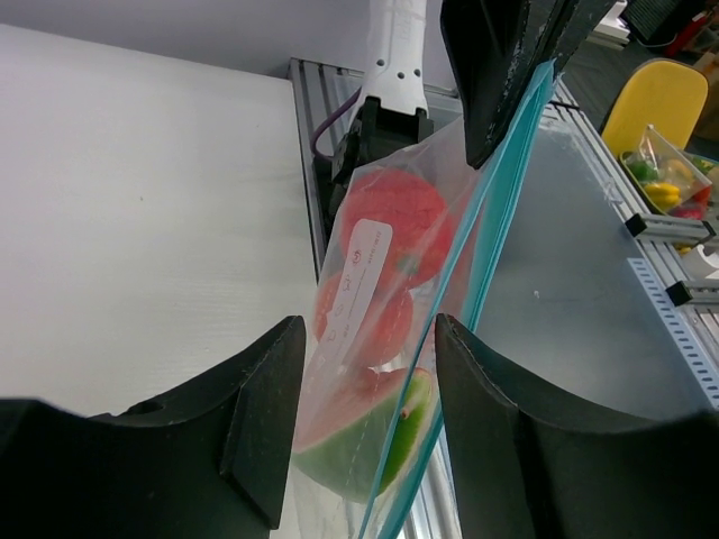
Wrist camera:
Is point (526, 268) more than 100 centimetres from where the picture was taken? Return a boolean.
False
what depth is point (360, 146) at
Around 37.1 centimetres.
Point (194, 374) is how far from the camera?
Around 35.5 centimetres.
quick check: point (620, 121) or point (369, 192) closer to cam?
Point (369, 192).
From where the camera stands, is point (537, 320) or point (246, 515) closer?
Point (246, 515).
